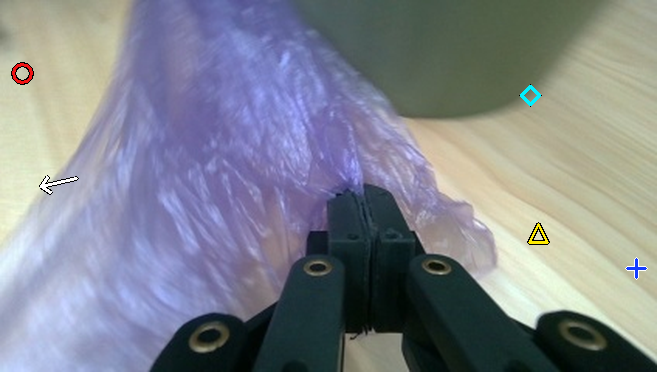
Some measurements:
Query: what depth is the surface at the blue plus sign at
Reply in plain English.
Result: Looking through the camera, the surface at the blue plus sign is about 4.5 inches away.
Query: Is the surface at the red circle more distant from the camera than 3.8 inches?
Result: yes
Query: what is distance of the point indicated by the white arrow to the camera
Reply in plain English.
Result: In camera coordinates, the point indicated by the white arrow has a depth of 4.7 inches.
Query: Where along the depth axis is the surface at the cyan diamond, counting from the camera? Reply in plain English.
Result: The surface at the cyan diamond sits 6.5 inches from the camera.
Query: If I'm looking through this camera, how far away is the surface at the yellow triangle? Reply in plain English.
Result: In camera coordinates, the surface at the yellow triangle has a depth of 4.8 inches.
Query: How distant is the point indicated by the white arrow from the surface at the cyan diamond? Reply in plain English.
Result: The direct distance between the surface at the cyan diamond and the point indicated by the white arrow works out to 8.3 inches.
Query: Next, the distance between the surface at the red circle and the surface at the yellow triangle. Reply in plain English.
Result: In the real scene, the surface at the red circle and the surface at the yellow triangle are separated by 9.5 inches, point to point.
